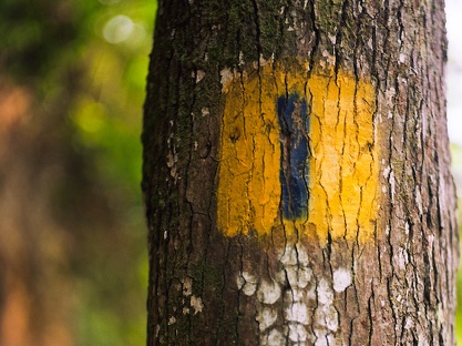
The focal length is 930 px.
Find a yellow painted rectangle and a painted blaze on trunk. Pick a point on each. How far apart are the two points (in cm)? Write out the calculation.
Yellow painted rectangle: pixel (326, 159), depth ~ 67.0 cm
Painted blaze on trunk: pixel (294, 155), depth ~ 66.8 cm
Gap in the image plane ~ 2.3 cm
Depth gap = 67.0 - 66.8 = 0.2 cm
Total distance = sqrt(gap in the image plane**2 + depth gap**2) = sqrt(2.3**2 + 0.2**2) = 2.3 cm
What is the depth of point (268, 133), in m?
0.671
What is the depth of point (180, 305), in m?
0.672
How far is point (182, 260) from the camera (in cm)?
67.7
